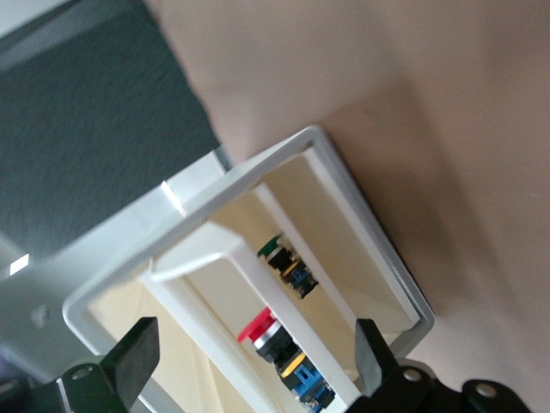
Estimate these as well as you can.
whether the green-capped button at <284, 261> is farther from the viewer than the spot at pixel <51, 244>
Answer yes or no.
no
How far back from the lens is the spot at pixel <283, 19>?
It's 29.1cm away.
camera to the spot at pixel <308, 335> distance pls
That's 24.4cm.
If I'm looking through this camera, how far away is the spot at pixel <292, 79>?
About 34.2cm.
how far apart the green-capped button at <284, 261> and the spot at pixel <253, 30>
I get 25.8cm.
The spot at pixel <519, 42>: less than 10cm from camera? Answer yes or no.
no
